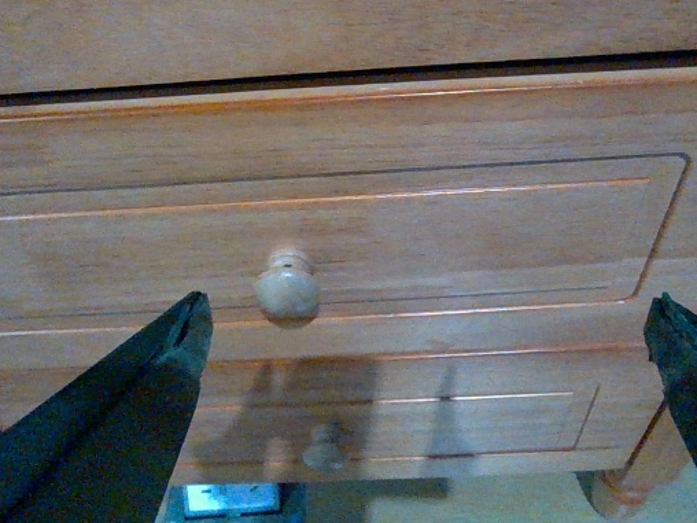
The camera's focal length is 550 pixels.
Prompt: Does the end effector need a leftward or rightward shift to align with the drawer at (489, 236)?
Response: From what I can see, right.

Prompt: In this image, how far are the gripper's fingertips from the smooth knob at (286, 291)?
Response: roughly 4.1 inches

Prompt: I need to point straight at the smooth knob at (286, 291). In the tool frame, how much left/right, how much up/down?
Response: The gripper should go 1.6 inches to the left and 2.2 inches down.

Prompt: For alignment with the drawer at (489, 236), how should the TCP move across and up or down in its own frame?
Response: To line the gripper up with the drawer at (489, 236) in its own frame, it should move 1.3 inches to the right and 1.7 inches down.

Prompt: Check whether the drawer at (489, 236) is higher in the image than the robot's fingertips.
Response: Yes.

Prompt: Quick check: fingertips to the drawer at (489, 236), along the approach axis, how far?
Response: Approx. 3.5 inches.

